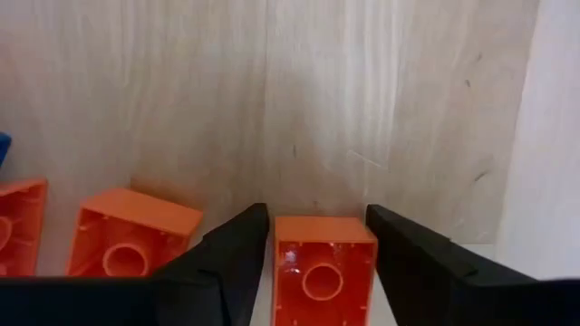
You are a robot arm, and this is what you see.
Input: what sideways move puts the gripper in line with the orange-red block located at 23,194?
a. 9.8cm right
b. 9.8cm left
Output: b.
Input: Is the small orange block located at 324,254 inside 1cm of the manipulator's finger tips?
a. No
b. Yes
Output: a.
